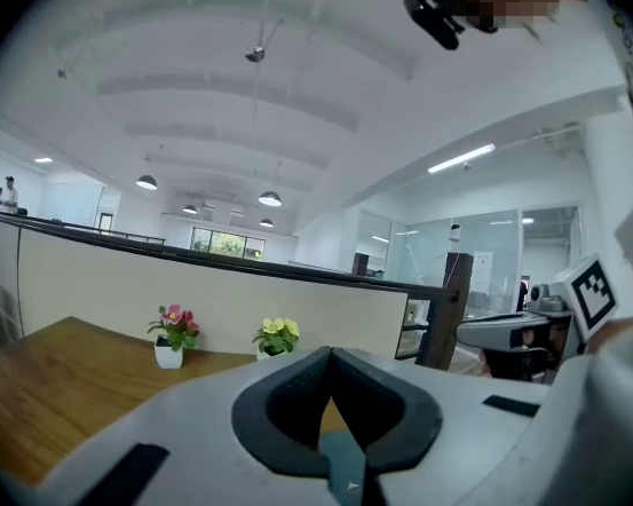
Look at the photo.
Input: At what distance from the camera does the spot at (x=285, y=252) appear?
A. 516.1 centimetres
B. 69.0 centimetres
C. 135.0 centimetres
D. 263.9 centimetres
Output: A. 516.1 centimetres
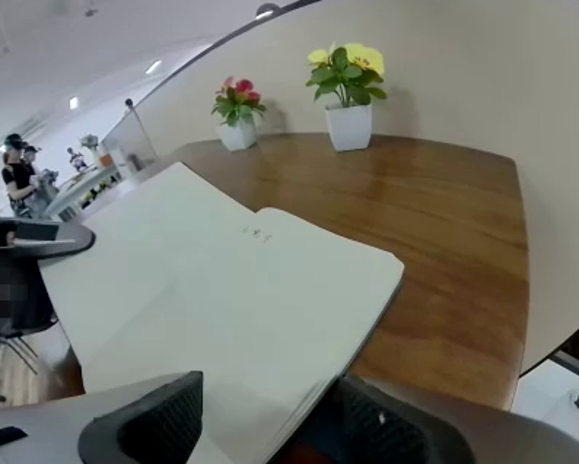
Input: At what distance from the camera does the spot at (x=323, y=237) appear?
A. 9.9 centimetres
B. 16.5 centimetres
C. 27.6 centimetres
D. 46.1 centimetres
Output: B. 16.5 centimetres
